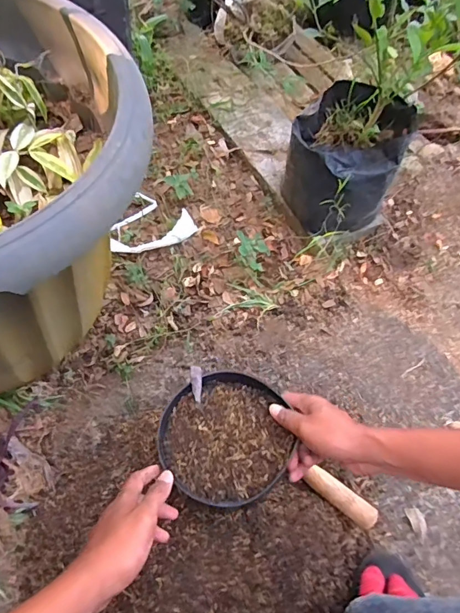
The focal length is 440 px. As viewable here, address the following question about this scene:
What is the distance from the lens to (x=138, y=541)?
0.405 metres

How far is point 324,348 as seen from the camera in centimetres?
88.3

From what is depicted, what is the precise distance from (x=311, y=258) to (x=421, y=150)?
599 mm

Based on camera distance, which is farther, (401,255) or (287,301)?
(401,255)

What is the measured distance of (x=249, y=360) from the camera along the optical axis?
855 millimetres

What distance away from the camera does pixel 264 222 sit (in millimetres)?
1063

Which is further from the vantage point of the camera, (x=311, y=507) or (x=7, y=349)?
(x=311, y=507)

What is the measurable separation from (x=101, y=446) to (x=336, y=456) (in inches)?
15.95

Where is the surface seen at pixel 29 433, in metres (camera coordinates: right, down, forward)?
(-0.339, 0.215, 0.732)

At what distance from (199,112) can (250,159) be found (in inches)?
9.79

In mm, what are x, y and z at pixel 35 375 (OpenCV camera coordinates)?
(-298, 105, 665)

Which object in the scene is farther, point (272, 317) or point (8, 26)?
point (272, 317)

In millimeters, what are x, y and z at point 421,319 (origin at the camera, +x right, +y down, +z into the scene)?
(406, 27, 954)

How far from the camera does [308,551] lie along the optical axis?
2.039 feet

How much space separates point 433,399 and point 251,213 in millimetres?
572

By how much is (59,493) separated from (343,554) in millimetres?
441

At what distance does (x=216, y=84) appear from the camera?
53.07 inches

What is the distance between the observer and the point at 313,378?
33.36 inches

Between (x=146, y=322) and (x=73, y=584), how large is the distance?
55.4 centimetres

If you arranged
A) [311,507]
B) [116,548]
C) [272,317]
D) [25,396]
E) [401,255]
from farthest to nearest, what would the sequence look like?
[401,255], [272,317], [25,396], [311,507], [116,548]

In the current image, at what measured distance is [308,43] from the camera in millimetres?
1577

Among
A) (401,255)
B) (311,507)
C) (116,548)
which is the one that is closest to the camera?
(116,548)

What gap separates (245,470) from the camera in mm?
539
